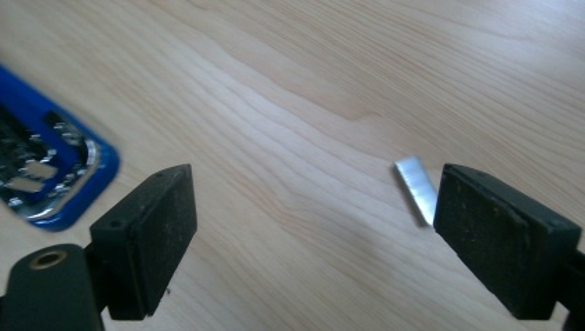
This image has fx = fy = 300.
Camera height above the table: 162 mm
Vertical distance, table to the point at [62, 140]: 17 mm
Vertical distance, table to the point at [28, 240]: 0 mm
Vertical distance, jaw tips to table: 52 mm
